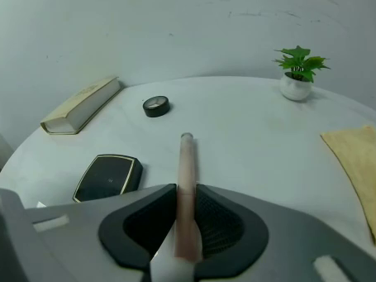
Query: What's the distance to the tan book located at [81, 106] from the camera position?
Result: Roughly 22.9 centimetres from the viewpoint.
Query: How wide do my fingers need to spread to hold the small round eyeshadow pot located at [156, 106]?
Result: Close to 4.7 centimetres.
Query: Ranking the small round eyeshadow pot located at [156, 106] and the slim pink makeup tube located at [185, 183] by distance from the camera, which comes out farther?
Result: The more distant is the small round eyeshadow pot.
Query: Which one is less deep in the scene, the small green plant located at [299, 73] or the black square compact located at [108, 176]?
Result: The black square compact is in front.
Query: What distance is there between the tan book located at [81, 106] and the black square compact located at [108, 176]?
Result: That's roughly 22.1 centimetres.
